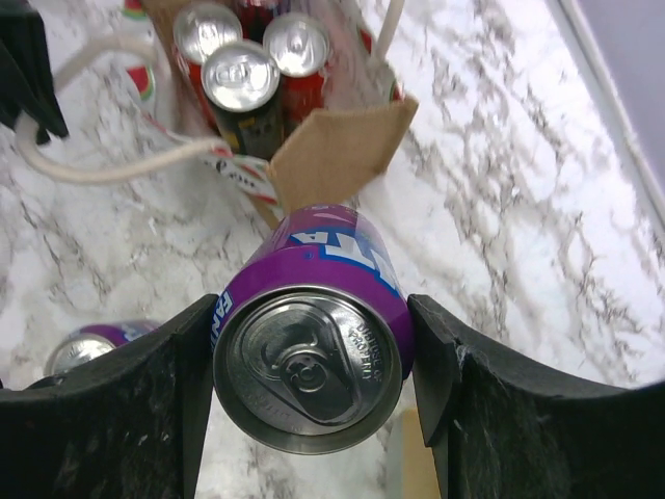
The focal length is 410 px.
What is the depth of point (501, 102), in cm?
47.5
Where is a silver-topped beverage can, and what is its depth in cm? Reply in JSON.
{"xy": [313, 330], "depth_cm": 11.2}
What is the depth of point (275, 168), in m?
0.282
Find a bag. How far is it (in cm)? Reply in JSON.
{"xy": [345, 145], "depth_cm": 32.4}
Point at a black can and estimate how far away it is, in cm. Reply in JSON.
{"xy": [241, 77], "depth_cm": 28.9}
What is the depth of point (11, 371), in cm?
38.2
